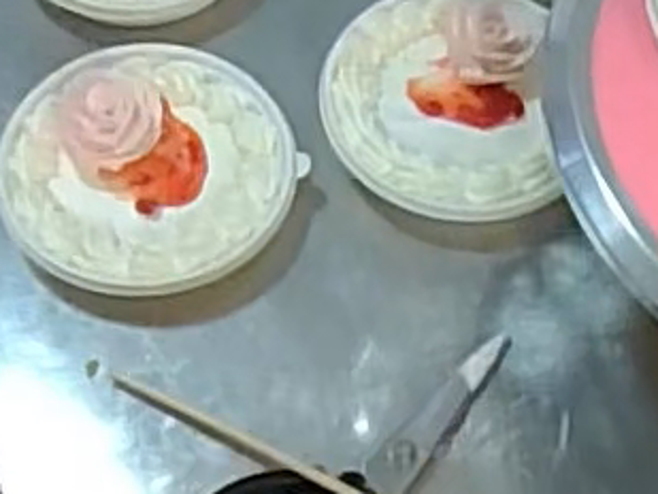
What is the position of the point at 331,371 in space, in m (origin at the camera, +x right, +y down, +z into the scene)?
(0.001, 0.055, 0.587)

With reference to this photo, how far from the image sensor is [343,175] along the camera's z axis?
63.5 cm

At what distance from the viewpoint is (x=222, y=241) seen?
58.8 cm

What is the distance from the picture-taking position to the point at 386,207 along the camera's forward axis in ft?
2.070

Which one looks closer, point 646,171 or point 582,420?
point 646,171

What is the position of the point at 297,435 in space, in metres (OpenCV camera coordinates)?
(-0.014, 0.081, 0.570)

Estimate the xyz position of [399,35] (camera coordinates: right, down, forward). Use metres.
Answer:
(0.035, -0.106, 0.654)

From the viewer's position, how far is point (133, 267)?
0.583 metres

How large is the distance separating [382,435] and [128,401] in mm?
113

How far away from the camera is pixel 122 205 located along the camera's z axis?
1.986ft

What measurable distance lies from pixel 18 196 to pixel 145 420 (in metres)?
0.117

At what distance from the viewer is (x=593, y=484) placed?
0.568 m

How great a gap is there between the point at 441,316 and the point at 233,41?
0.191 m

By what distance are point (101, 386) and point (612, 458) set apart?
0.225 m

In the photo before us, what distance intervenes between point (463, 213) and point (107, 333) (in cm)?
17.4

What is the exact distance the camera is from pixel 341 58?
64.6 cm

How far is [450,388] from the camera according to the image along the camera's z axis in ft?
1.902

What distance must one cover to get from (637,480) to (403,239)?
0.501 ft

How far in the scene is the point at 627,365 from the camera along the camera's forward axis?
596 millimetres

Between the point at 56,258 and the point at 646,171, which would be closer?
the point at 646,171
